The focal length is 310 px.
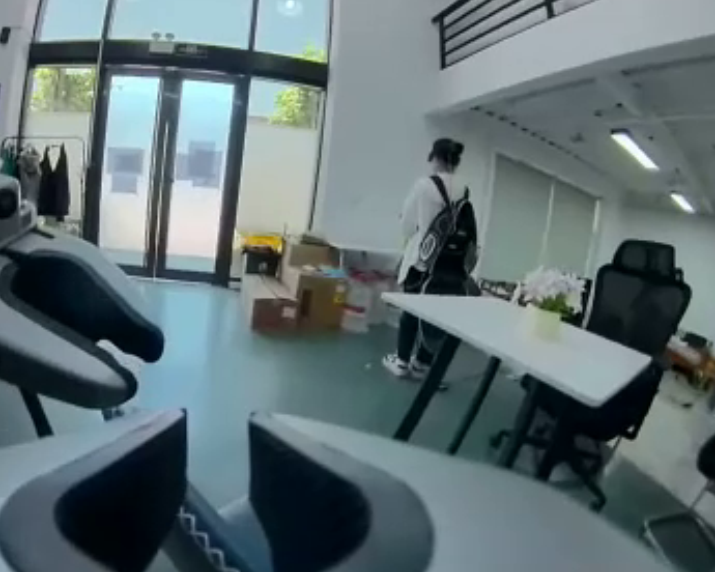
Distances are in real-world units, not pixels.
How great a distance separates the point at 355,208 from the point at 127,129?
262.4 centimetres

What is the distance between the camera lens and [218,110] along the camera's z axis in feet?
9.13

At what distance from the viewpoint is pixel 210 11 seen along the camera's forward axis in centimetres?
238.9

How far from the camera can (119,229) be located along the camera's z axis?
2600 millimetres

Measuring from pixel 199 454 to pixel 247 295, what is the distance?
1760 millimetres

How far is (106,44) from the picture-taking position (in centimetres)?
196.7

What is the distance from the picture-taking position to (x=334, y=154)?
125.38 inches

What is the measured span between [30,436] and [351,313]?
2.54 metres

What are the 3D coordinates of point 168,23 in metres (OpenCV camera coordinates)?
(-1.715, -2.826, 2.229)

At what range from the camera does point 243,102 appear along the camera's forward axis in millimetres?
2856

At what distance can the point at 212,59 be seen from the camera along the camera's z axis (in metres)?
2.55

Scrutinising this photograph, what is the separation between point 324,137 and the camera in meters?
3.23

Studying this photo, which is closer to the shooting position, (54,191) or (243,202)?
(54,191)

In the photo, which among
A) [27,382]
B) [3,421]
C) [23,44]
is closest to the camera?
[27,382]

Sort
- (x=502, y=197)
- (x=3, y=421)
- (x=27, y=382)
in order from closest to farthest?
(x=27, y=382), (x=3, y=421), (x=502, y=197)

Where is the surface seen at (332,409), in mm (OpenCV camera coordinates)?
(-107, 677, 1713)

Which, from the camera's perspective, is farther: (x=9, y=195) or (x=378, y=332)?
(x=378, y=332)

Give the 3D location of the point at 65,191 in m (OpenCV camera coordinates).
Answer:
(-2.647, -0.898, 1.963)

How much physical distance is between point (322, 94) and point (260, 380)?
3.10 m

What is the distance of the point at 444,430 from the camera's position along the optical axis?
1.75 metres

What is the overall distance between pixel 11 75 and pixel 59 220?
5.614 ft

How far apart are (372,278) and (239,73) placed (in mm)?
2536

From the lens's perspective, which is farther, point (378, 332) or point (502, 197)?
point (502, 197)
